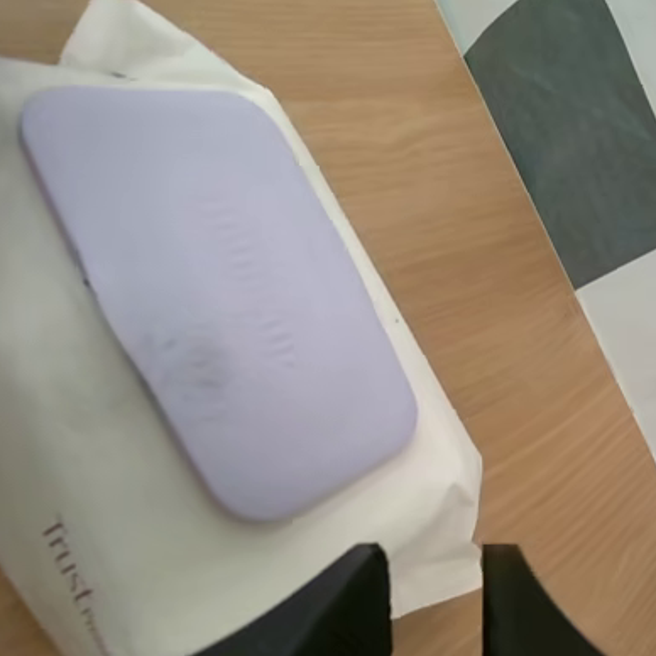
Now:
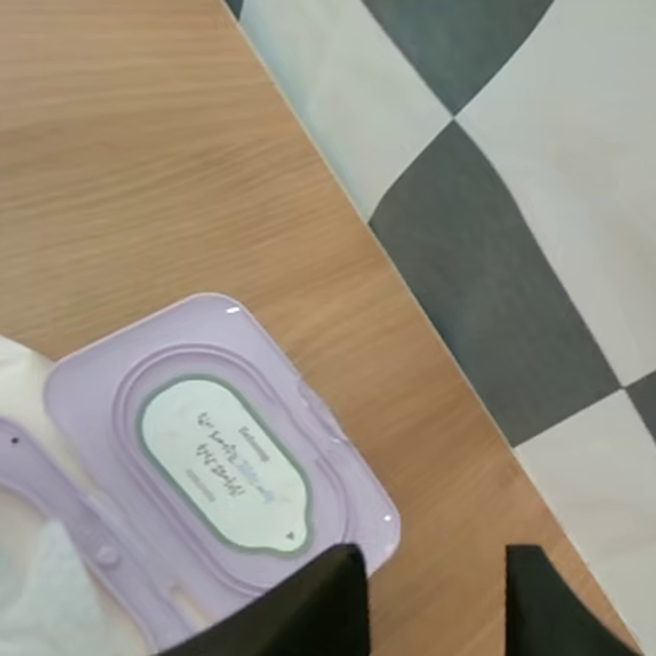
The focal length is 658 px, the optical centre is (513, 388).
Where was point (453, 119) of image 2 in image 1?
out of view
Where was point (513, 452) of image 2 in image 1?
[575, 293]
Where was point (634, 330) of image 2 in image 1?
out of view
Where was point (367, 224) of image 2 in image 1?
[463, 57]
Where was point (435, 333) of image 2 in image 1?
[514, 172]
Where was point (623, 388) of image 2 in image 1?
out of view
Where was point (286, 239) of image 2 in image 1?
[394, 46]
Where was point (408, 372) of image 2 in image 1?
[491, 197]
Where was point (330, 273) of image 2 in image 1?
[430, 89]
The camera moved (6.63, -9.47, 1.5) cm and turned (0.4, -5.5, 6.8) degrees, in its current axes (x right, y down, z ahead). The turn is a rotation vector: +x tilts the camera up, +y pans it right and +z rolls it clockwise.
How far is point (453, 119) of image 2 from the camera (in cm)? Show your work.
Same point in image 1: out of view, so can't triangulate
Estimated depth ≈ 31.2 cm
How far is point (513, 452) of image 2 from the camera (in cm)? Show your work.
Same point in image 1: (575, 293)
Lens distortion: small
Corrected for the turn = (575, 293) rotated by (-0.4, 5.5, -6.8) degrees = (628, 286)
Parallax in y = 286 - 452 = -166 px
Pixels from centre = 286 - 388 = -102 px
Depth = (focal length × move down - pixels from centre × move ahead) / parallax = (658 × (-9.47) - (-102) × 1.5) / (-166) = (-6231.26 - (-153)) / (-166) = -6078.26 / (-166) = 36.6 cm
